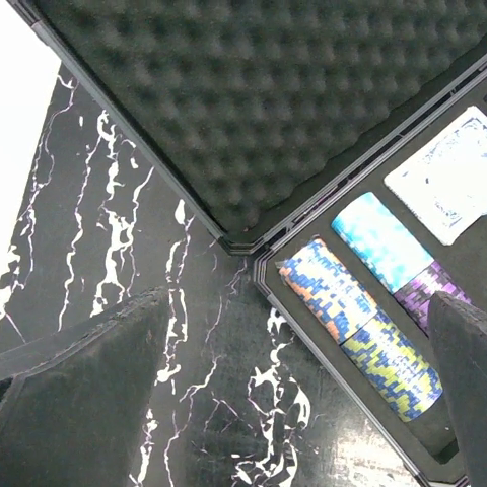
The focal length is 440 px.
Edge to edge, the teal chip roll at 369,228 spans 4 centimetres.
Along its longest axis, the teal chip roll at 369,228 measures 7 centimetres.
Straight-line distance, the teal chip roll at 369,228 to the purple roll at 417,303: 6 centimetres.
